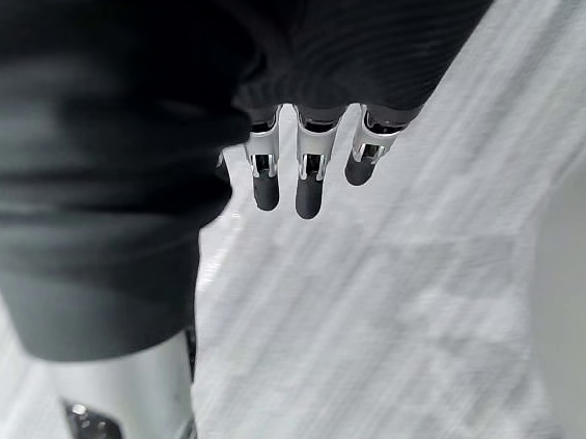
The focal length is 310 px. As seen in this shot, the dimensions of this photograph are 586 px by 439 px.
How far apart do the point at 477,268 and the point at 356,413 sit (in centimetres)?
30.8

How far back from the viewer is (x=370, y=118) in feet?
0.40

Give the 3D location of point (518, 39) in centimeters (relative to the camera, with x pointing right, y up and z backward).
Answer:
(36.4, 29.0, -51.2)

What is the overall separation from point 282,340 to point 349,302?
0.496 feet

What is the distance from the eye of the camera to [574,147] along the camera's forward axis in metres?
0.46

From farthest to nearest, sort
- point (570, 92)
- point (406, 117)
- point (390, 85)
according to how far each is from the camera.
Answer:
point (570, 92), point (406, 117), point (390, 85)

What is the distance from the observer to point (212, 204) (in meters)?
0.06

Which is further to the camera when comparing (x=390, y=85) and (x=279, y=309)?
(x=279, y=309)

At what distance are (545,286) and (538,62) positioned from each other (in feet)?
1.13

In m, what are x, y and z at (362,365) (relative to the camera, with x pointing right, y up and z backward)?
(0.117, -0.247, -0.525)

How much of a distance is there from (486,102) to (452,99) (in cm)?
5.1

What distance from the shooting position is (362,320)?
1.760ft

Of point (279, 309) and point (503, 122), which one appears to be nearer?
point (503, 122)

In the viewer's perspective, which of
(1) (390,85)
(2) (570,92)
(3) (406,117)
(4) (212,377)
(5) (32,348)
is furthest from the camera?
(4) (212,377)

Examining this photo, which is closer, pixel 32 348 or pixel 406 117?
pixel 32 348

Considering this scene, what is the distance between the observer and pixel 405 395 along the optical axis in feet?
1.62

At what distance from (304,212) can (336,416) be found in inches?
18.89

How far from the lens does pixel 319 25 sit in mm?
63

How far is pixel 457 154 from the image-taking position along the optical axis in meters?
0.52

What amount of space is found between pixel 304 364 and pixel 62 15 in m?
0.60

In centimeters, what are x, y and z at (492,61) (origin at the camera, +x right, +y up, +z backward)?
(32.7, 25.9, -52.2)

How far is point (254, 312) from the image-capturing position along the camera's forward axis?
0.62 m

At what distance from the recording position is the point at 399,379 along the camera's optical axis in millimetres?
500
